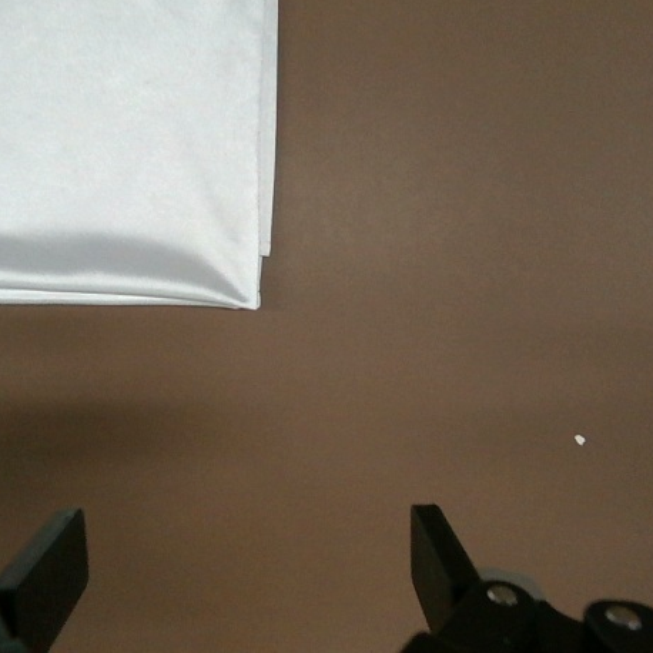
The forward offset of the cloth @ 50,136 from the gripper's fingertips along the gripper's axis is 22 cm.
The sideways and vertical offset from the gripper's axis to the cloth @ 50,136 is 14 cm left and 15 cm up.
